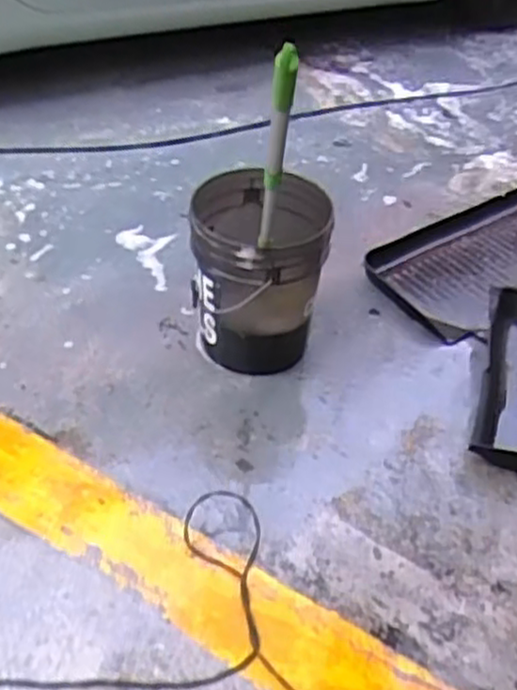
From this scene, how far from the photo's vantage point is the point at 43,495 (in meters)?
1.467

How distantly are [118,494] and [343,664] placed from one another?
1.807 ft

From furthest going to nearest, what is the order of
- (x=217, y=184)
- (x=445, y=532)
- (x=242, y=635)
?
(x=217, y=184)
(x=445, y=532)
(x=242, y=635)

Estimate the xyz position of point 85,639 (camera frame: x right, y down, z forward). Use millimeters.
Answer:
(-299, 509, 1269)

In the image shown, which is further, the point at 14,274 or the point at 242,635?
the point at 14,274

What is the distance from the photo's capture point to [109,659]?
4.088ft

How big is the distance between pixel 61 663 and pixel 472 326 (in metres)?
1.335

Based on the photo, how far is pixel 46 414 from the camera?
63.68 inches

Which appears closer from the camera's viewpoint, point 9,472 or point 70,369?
point 9,472

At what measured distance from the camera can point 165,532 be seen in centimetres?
144.6

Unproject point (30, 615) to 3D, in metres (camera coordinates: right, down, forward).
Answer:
(-0.400, 0.474, 1.291)

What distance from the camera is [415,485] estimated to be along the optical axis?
1.574 meters

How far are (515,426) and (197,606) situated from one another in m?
0.844

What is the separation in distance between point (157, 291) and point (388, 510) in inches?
33.71

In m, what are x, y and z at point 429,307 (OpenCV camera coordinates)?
(0.472, -0.103, 2.032)

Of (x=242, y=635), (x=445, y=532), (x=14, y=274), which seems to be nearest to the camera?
(x=242, y=635)

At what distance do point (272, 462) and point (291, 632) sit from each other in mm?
381

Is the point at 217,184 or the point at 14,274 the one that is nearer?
the point at 217,184

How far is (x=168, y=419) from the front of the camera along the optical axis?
1.639 meters

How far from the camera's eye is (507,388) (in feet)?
5.811

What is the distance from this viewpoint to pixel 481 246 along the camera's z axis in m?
2.199

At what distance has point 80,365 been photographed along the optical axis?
5.714 feet

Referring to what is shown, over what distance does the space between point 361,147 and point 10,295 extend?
1.328 m
